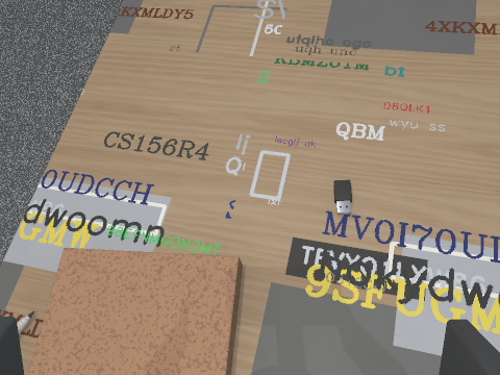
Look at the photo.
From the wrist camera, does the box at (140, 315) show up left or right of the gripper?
left
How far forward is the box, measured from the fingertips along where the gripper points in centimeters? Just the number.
25.5
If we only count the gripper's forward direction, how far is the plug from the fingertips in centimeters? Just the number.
31.7
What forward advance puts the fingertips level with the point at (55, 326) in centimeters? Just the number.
25.9
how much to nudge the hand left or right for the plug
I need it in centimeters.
right 10.0
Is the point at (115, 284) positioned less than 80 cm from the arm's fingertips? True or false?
true
